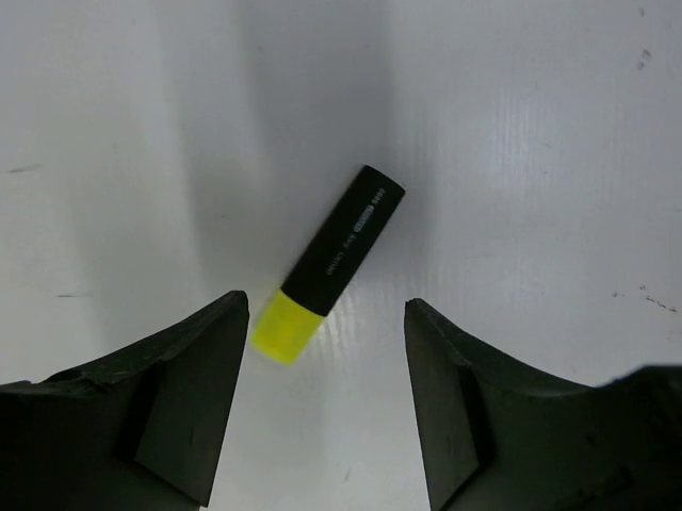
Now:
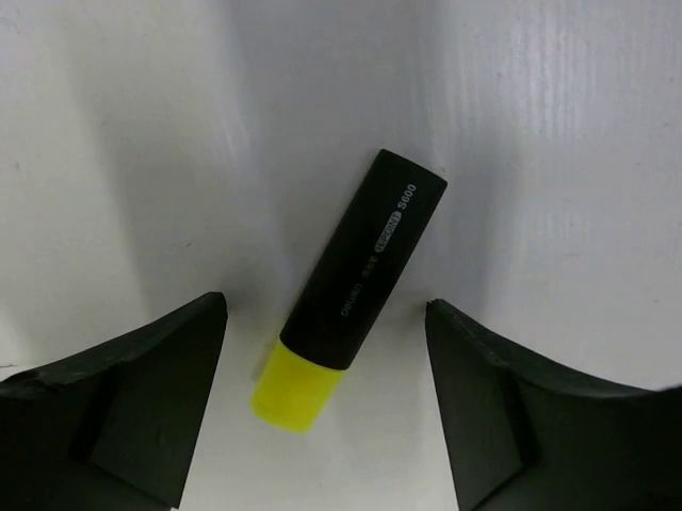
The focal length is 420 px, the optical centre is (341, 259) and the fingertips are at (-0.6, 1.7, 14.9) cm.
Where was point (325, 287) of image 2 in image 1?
[318, 253]
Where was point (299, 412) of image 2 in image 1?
[291, 347]
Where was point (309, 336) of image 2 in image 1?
[303, 289]
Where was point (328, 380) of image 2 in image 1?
[313, 323]
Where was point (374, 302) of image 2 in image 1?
[350, 267]
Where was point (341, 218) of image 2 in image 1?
[333, 208]
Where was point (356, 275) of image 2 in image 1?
[339, 246]
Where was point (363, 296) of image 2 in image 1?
[344, 261]
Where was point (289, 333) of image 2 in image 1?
[289, 285]
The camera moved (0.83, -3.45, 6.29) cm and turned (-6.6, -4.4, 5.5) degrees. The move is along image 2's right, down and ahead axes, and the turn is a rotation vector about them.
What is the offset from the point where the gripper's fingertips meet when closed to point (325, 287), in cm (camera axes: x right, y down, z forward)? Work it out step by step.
Same point in image 1: (318, 253)
Lens distortion: small
With the camera's turn undone = (318, 253) rotated by (6.6, 4.4, -5.5) degrees = (347, 205)
Disparity in y = 205 - 287 = -82 px
Pixels from centre = 205 - 259 = -54 px
Depth = (focal length · move down - pixels from centre · move ahead) / disparity = (420 · (-3.45) - (-54) · 6.29) / (-82) = (-1449 - (-339.66)) / (-82) = -1109.34 / (-82) = 13.5 cm
Right of the camera = (x - centre x) · depth / focal length = (325 - 341) · 13.5 / 420 = -0.5 cm
Down from the camera = (y - centre y) · depth / focal length = (287 - 259) · 13.5 / 420 = 0.9 cm
Offset = (right, down, depth) - fingertips = (-0.5, 0.9, 13.5) - (-0.6, 1.7, 14.9) = (0.1, -0.8, -1.4) cm
Between the fingers? maybe
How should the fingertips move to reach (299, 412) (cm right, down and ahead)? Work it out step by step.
Same point in image 1: (291, 347)
Lens distortion: small
With the camera's turn undone = (291, 347) rotated by (6.6, 4.4, -5.5) degrees = (330, 300)
Disparity in y = 300 - 412 = -112 px
Pixels from centre = 300 - 259 = 41 px
Depth = (focal length · move down - pixels from centre · move ahead) / disparity = (420 · (-3.45) - 41 · 6.29) / (-112) = (-1449 - 257.89) / (-112) = -1706.89 / (-112) = 15.2 cm
Right of the camera = (x - centre x) · depth / focal length = (299 - 341) · 15.2 / 420 = -1.5 cm
Down from the camera = (y - centre y) · depth / focal length = (412 - 259) · 15.2 / 420 = 5.5 cm
Offset = (right, down, depth) - fingertips = (-1.5, 5.5, 15.2) - (-0.6, 1.7, 14.9) = (-0.9, 3.8, 0.3) cm
Between the fingers? no
